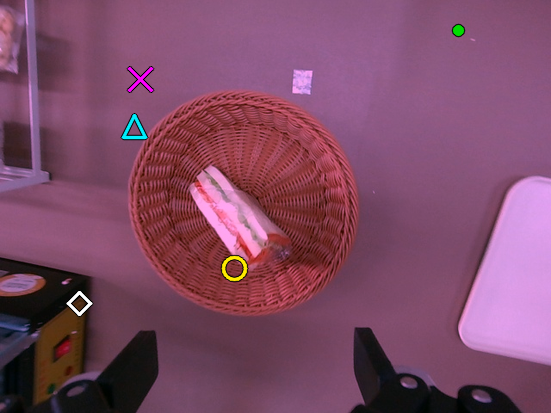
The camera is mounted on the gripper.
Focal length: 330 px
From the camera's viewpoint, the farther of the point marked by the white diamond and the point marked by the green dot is the point marked by the white diamond.
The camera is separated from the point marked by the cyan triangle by 18in.
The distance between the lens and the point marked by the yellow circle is 19in.
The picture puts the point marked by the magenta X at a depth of 17in.
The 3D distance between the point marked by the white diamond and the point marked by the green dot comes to 25in.
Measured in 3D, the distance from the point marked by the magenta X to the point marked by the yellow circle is 11in.
